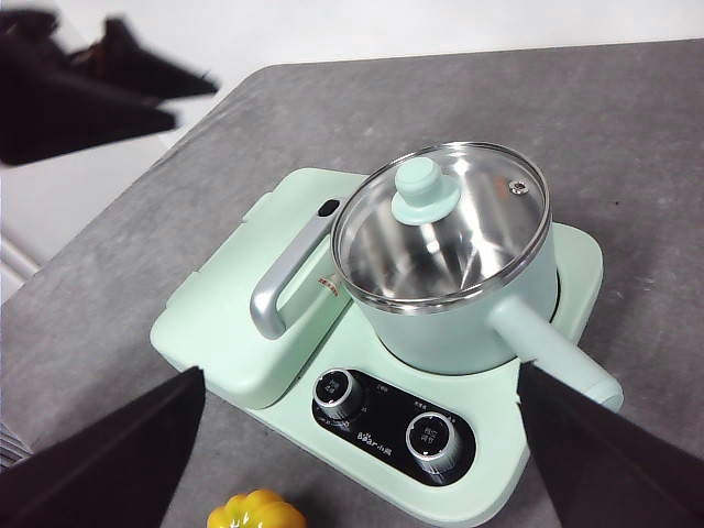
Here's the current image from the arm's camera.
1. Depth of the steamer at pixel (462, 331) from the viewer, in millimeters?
320 mm
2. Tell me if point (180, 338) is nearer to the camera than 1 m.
yes
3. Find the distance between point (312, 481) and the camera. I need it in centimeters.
40.7 cm
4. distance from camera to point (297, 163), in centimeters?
74.4 cm
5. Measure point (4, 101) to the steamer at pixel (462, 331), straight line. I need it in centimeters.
26.8 cm
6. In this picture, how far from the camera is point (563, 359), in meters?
0.271 m
